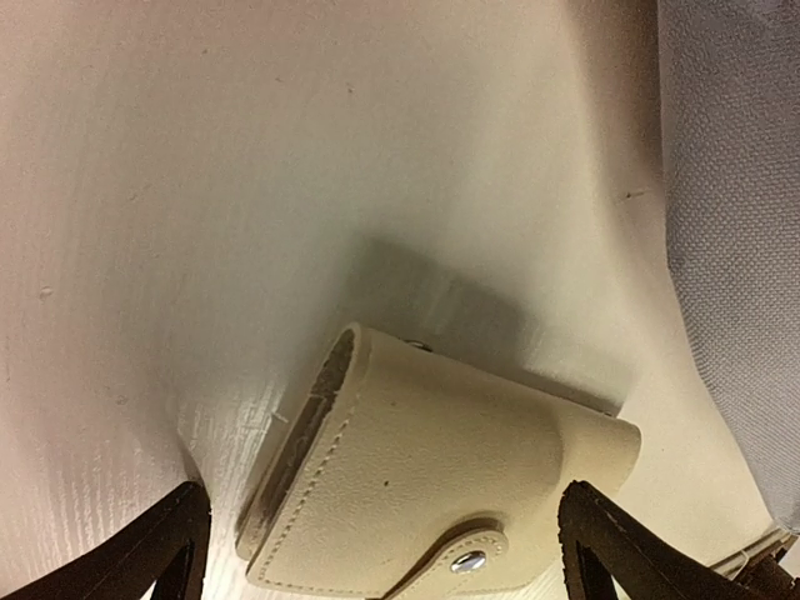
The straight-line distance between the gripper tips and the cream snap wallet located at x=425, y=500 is 1 cm.
